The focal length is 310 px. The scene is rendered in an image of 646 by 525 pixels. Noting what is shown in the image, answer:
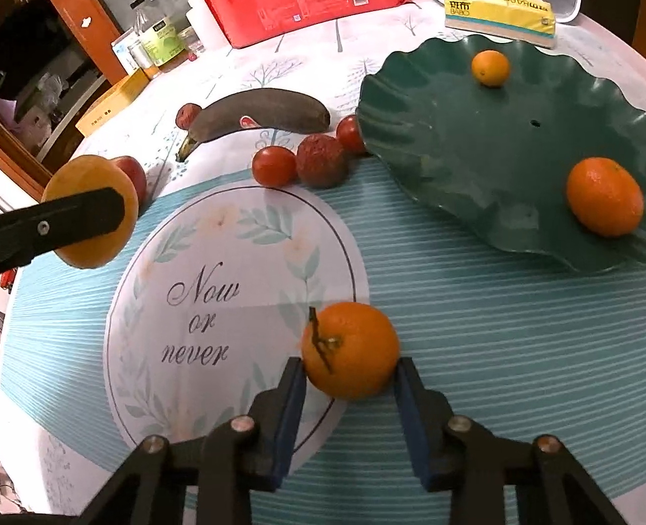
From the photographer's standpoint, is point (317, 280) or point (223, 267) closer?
point (317, 280)

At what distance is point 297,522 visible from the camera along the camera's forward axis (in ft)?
0.337

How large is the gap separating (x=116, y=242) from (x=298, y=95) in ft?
0.536

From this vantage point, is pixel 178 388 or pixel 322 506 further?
pixel 178 388

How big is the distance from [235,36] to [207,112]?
25.8 cm

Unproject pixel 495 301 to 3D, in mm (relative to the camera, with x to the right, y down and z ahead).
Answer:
(80, 17, 125)

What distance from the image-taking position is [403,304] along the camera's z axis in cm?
13.8

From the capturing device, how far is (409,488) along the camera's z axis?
9.9 cm

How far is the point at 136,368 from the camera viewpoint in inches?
6.62

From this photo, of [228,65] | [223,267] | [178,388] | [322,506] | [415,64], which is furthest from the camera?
[228,65]

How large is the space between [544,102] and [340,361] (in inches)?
9.34

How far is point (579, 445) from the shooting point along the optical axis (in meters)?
0.080

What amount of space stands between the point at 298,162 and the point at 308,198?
0.077 feet

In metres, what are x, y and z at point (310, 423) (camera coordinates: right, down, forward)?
(-0.007, 0.073, 0.125)

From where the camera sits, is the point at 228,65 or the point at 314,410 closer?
the point at 314,410

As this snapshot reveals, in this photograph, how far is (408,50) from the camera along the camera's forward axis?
0.255 m

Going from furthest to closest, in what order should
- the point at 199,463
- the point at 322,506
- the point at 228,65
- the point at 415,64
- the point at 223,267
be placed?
the point at 228,65 > the point at 415,64 > the point at 223,267 > the point at 322,506 > the point at 199,463

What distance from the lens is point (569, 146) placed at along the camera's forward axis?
0.142 meters

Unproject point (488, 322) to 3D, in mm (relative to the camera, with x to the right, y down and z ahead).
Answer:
(75, 26, 122)

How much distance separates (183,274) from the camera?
189mm

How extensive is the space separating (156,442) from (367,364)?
7.4 cm

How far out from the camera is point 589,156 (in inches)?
5.28

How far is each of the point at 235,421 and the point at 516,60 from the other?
318 mm
